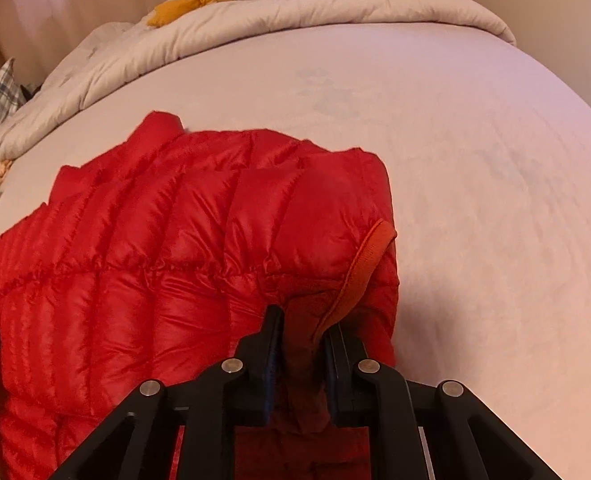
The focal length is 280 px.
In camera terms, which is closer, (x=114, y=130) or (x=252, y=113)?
(x=252, y=113)

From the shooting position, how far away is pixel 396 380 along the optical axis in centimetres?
6.7

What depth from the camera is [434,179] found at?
180 millimetres

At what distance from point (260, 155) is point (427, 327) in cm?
14.4

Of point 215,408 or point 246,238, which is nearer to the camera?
point 215,408

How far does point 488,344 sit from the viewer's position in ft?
0.381

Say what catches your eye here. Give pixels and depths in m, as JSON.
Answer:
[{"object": "grey quilt", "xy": [307, 22], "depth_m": 0.416}]

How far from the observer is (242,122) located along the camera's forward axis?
25.7 centimetres

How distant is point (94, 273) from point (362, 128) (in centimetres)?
23.5

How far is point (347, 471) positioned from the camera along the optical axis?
86mm

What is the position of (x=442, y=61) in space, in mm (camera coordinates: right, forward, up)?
(202, 284, 251)

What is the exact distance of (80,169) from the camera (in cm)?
22.2

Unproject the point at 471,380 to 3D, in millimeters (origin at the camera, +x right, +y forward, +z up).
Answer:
(91, 109, -74)

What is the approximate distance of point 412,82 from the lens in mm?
257

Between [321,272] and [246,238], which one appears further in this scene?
[246,238]

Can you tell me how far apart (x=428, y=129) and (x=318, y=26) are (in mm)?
384

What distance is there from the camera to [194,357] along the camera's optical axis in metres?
0.110

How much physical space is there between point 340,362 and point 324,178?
0.078 meters
